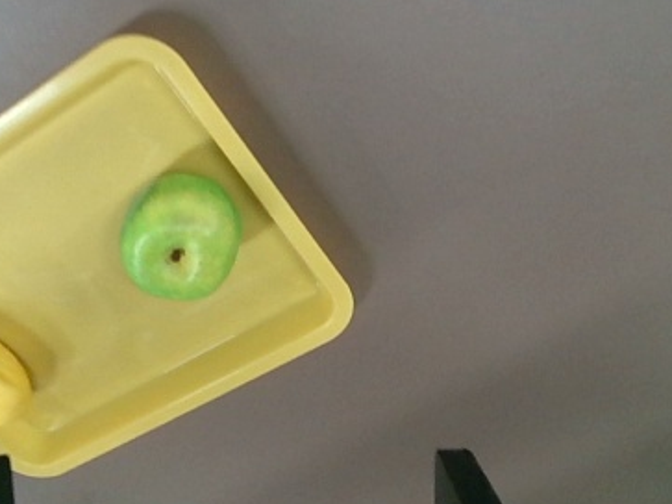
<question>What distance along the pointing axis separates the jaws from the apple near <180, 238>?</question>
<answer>28 cm</answer>
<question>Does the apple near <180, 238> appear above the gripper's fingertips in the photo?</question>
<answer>yes</answer>
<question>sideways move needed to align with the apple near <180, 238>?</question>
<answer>4 cm to the left</answer>
